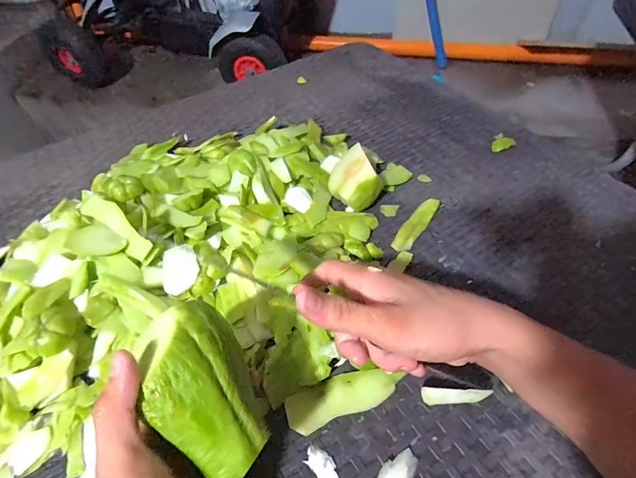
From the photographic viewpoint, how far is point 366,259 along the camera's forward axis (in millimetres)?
426

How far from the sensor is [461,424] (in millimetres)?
315

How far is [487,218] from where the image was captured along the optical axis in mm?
450

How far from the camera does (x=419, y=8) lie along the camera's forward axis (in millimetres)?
1351

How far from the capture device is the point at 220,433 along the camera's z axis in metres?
0.215

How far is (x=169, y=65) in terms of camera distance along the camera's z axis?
4.904ft

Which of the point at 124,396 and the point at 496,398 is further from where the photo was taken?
the point at 496,398

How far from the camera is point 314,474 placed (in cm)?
29.4

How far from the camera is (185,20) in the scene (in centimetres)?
140.2

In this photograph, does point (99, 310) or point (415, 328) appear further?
point (99, 310)

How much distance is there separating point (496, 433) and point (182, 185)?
410 mm

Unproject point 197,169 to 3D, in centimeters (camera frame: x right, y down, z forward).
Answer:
(-15.2, -8.7, 45.6)

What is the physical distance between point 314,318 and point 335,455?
154 mm

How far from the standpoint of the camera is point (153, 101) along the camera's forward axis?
1336 millimetres

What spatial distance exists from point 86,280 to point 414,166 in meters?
0.437

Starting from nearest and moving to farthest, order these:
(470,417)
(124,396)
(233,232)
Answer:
(124,396) → (470,417) → (233,232)

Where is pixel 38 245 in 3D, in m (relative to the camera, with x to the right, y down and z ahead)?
(-0.306, 0.008, 0.397)

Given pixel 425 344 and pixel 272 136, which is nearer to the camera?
pixel 425 344

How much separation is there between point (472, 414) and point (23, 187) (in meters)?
0.621

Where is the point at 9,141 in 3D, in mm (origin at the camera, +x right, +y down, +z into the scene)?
(-1158, -366, 1362)

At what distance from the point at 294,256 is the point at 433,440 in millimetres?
210

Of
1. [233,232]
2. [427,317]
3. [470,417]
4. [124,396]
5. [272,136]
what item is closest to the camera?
[124,396]

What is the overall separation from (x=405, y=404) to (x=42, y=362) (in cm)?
33.0
